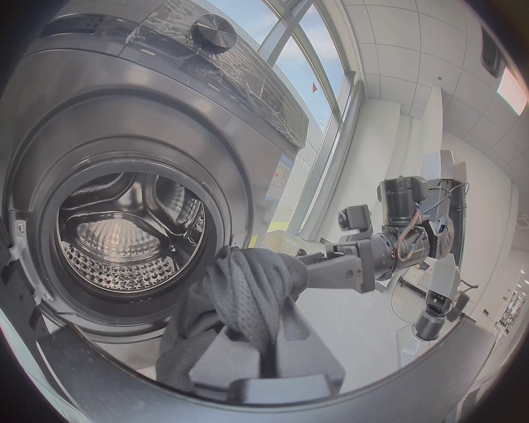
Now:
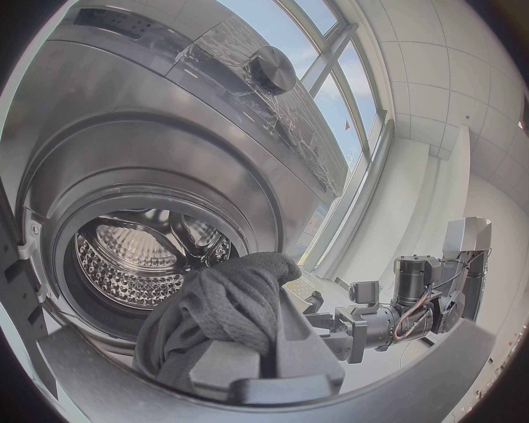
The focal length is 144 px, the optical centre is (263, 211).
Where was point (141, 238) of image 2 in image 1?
[121, 228]
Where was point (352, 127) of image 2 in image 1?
[320, 89]
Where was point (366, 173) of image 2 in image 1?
[338, 135]
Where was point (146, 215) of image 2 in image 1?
[121, 201]
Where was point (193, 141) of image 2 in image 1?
[147, 105]
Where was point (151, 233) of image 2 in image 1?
[130, 220]
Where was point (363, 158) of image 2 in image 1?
[333, 120]
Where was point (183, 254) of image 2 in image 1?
[165, 235]
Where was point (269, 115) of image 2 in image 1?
[214, 71]
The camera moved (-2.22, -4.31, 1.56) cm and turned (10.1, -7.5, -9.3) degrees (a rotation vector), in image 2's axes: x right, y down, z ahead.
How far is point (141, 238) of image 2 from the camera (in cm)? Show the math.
Same point in image 1: (121, 228)
Lens distortion: too large to triangulate
Depth by eye ~ 37.5 cm
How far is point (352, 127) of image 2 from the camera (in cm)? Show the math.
Same point in image 1: (320, 89)
Lens distortion: too large to triangulate
Depth by eye ~ 140.3 cm
